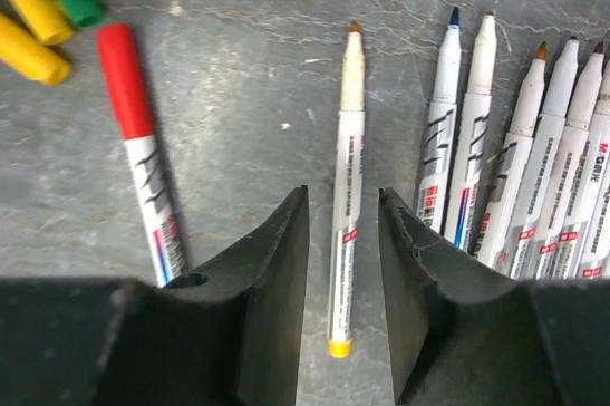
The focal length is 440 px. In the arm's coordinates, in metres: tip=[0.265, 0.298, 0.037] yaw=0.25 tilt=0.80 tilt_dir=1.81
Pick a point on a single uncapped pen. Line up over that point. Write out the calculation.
Single uncapped pen: pixel (348, 141)
Going straight down, the gripper lands at: (343, 194)
Error right in the picture: about 0.002 m
Error up in the picture: about 0.020 m
Picture right, in the arm's axes = (cos(yaw), sin(yaw)) = (cos(0.25), sin(0.25)) = (0.969, 0.247)
Picture up, in the arm's axes = (-sin(yaw), cos(yaw)) = (-0.247, 0.969)
Move = error right * picture right + error up * picture up = 0.002 * (0.969, 0.247) + 0.020 * (-0.247, 0.969) = (-0.003, 0.020) m
Target = tip + move = (0.265, 0.298) + (-0.003, 0.020) = (0.262, 0.318) m
Distance to move = sqrt((-0.003)^2 + 0.020^2) = 0.02022 m
Already lined up (within 0.02 m)? 0.02022 >= 0.02, so no
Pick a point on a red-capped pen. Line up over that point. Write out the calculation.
Red-capped pen: pixel (141, 157)
Going straight down, the gripper lands at: (343, 194)
Error right in the picture: about -0.076 m
Error up in the picture: about 0.013 m
Picture right, in the arm's axes = (cos(yaw), sin(yaw)) = (cos(0.25), sin(0.25)) = (0.969, 0.247)
Picture up, in the arm's axes = (-sin(yaw), cos(yaw)) = (-0.247, 0.969)
Move = error right * picture right + error up * picture up = -0.076 * (0.969, 0.247) + 0.013 * (-0.247, 0.969) = (-0.077, -0.006) m
Target = tip + move = (0.265, 0.298) + (-0.077, -0.006) = (0.188, 0.292) m
Distance to move = sqrt((-0.077)^2 + (-0.006)^2) = 0.077 m
Already lined up (within 0.02 m)? 0.077 >= 0.02, so no
